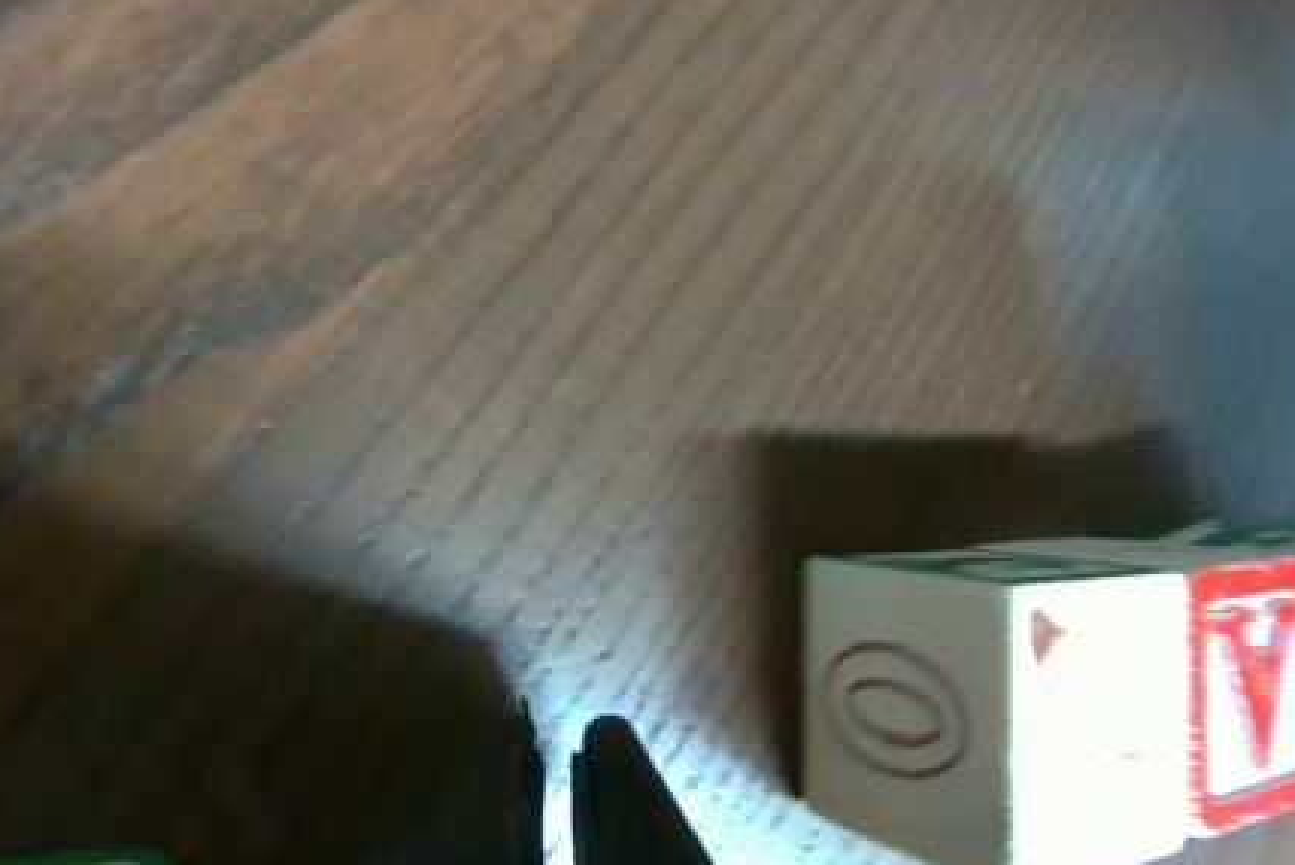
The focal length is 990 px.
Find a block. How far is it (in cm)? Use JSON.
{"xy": [993, 660], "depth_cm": 9.5}
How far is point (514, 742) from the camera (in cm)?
9.1
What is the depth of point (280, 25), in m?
0.091
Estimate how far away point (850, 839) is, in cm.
12.2
